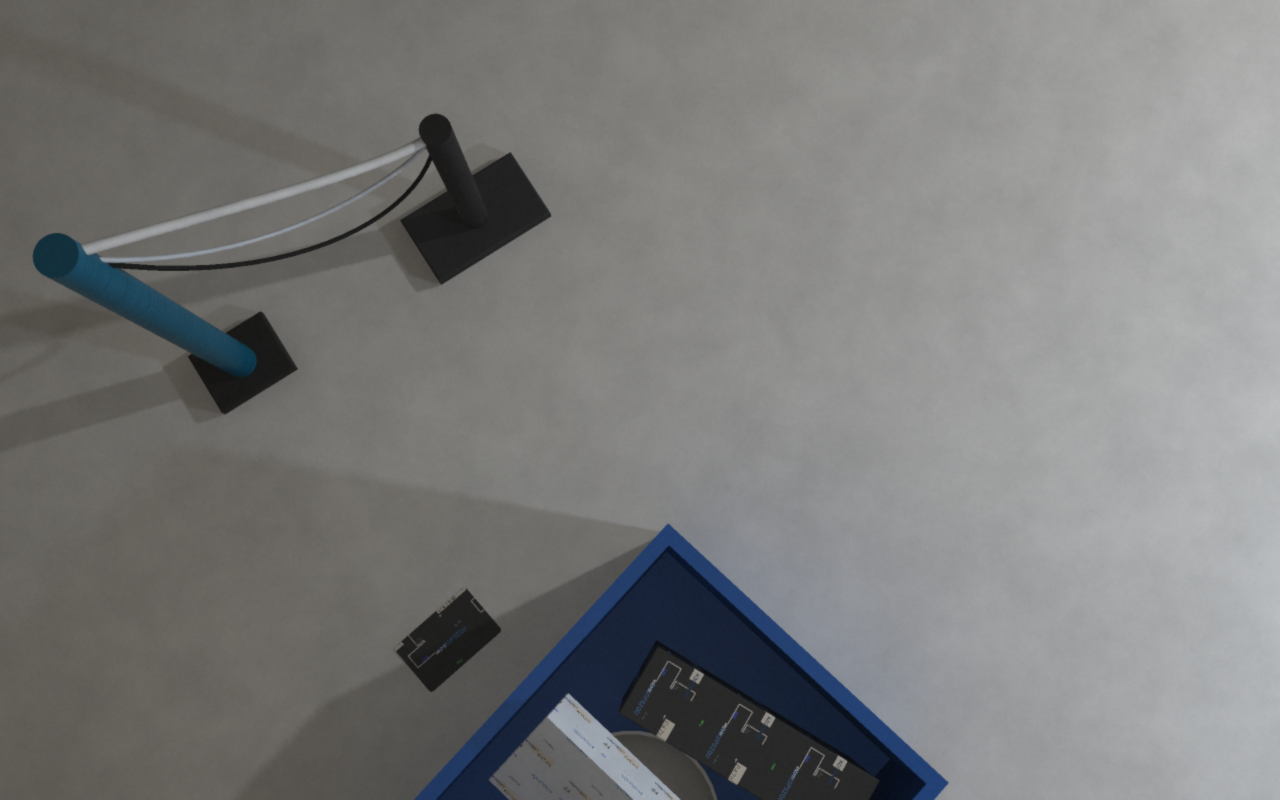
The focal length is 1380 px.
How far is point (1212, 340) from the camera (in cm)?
130.9
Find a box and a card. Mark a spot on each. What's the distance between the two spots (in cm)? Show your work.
Box: at (738, 734), depth ≈ 109.6 cm
Card: at (447, 639), depth ≈ 127.4 cm
Difference across the image ≈ 25.9 cm
Depth difference = 127.4 − 109.6 = 17.8 cm
Distance = √(difference across the image² + depth difference²) = √(25.9² + 17.8²) = 31.4 cm
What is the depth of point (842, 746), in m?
1.26
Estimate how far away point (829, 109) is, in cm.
134.3
